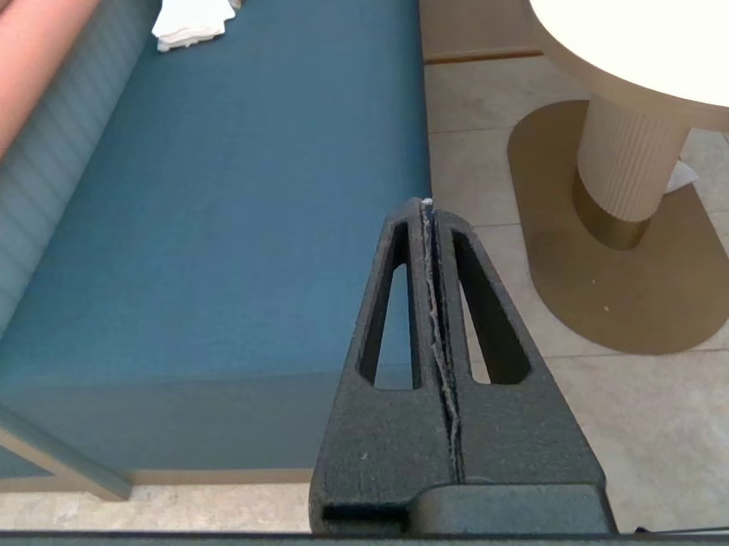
I want to know how far the table pedestal is from the camera. [inches] A rough figure will do.

45

Does the table pedestal measure less than 30 inches from side to side?

Yes

